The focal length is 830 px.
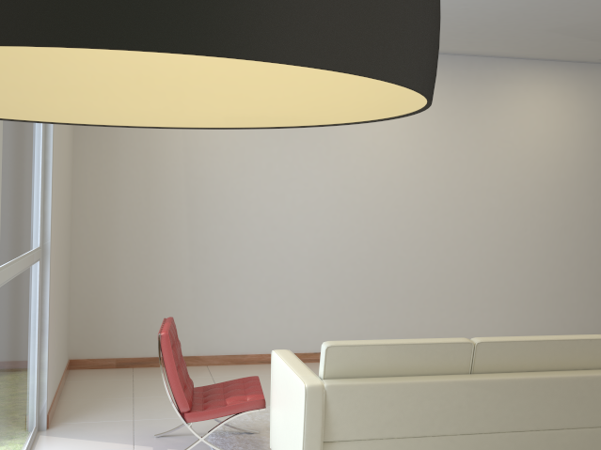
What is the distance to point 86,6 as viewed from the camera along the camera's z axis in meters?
0.51

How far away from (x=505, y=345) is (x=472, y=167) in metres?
4.67

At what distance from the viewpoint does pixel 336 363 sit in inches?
162

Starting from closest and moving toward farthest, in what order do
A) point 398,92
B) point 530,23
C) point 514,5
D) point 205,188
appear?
point 398,92, point 514,5, point 530,23, point 205,188

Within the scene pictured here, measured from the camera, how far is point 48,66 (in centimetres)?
105

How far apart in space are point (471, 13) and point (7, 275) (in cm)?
433

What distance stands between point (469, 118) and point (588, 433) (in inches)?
191

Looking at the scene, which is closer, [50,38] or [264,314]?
[50,38]

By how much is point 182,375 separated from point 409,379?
1670 millimetres

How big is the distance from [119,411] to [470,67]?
4950 mm

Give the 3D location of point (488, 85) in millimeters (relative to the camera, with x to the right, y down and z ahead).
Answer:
(1997, -1478, 8715)

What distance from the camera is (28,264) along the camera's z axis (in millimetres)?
5088

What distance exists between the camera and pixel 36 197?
18.1 ft

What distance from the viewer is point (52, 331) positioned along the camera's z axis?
6.16 meters

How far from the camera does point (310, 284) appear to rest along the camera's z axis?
8400 millimetres

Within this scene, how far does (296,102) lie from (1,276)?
3.32 m

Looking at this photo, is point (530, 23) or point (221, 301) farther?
point (221, 301)

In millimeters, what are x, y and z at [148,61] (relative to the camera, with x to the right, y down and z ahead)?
(-200, -215, 1091)

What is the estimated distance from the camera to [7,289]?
431 centimetres

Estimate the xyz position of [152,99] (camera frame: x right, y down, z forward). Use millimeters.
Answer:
(-193, -165, 1092)

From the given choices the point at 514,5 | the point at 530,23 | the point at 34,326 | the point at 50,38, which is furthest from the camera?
the point at 530,23

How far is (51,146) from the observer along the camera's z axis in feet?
19.1

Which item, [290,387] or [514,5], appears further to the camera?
[514,5]
